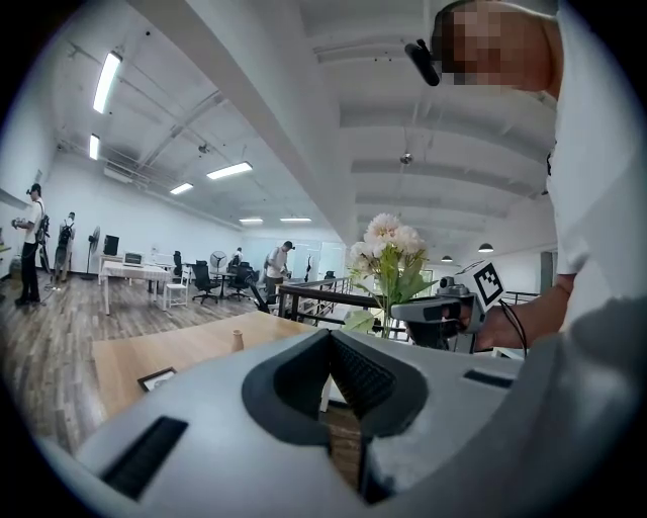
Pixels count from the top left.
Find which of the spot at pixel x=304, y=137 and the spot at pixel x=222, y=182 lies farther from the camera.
the spot at pixel x=222, y=182
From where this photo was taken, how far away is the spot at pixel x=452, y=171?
8.5ft
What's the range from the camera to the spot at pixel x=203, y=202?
15.2ft
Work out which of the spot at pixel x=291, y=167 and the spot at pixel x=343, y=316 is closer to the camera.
the spot at pixel x=291, y=167
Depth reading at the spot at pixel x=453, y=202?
12.2ft
